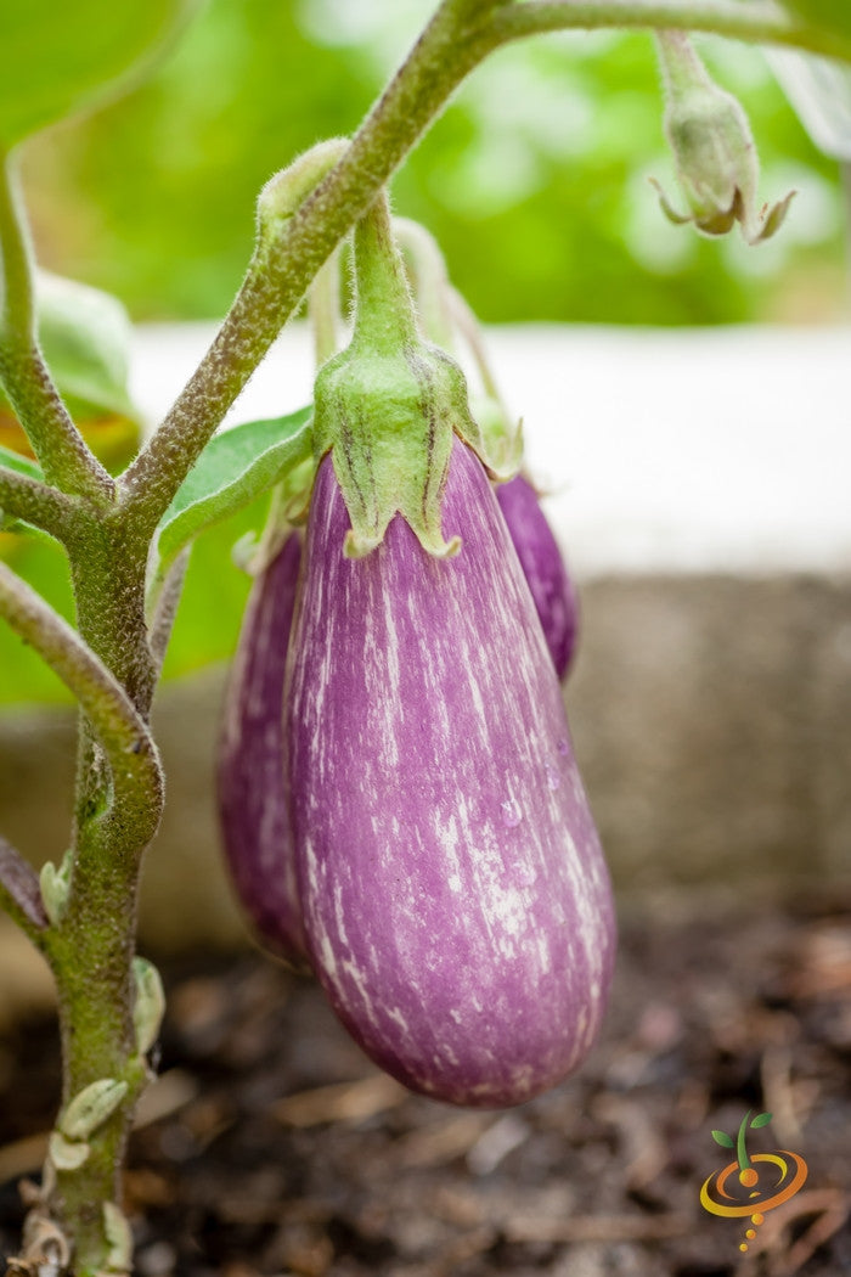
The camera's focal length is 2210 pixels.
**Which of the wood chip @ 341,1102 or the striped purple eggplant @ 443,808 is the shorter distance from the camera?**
the striped purple eggplant

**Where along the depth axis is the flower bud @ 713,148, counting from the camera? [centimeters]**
30.3 cm

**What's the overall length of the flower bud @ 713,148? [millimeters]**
31 mm

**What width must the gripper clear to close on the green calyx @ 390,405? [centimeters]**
2.1 cm

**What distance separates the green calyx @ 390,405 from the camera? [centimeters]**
30.3 cm

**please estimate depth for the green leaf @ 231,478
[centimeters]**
32.1 cm

